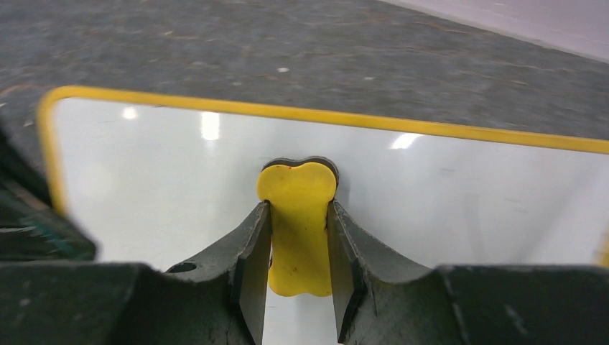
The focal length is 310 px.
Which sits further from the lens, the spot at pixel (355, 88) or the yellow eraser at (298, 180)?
The spot at pixel (355, 88).
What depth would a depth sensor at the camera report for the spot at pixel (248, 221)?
11.4 cm.
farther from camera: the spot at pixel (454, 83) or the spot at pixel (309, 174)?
The spot at pixel (454, 83).
